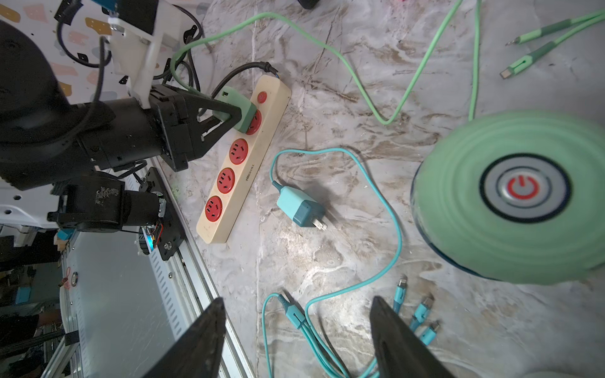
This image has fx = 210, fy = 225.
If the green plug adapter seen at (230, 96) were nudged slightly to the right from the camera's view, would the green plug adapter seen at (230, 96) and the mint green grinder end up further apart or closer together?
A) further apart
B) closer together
B
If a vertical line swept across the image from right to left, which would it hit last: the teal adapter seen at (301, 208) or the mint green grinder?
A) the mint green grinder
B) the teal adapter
B
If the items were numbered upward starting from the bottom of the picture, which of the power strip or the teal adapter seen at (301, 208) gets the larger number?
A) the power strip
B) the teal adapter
A
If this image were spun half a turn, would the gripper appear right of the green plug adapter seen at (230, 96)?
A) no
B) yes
A
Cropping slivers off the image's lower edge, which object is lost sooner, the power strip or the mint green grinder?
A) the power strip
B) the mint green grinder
B
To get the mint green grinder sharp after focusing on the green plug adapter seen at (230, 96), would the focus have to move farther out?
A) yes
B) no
B
